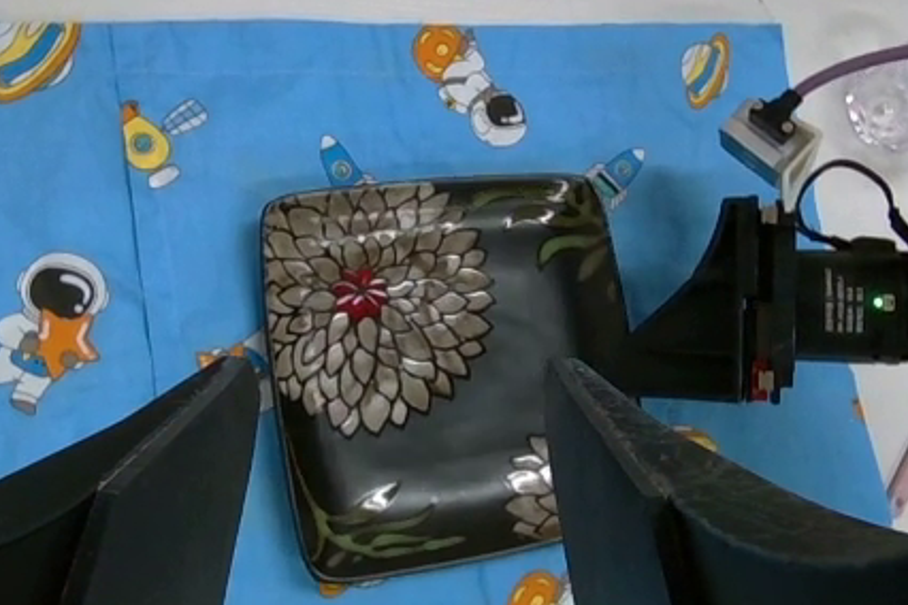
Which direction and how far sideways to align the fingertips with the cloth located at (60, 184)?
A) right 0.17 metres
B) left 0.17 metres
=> B
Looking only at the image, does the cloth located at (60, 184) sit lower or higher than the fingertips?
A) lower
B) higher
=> B
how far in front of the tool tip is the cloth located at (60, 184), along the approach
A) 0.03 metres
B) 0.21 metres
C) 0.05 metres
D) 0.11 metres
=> B
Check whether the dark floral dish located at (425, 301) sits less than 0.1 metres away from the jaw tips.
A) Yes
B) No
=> B
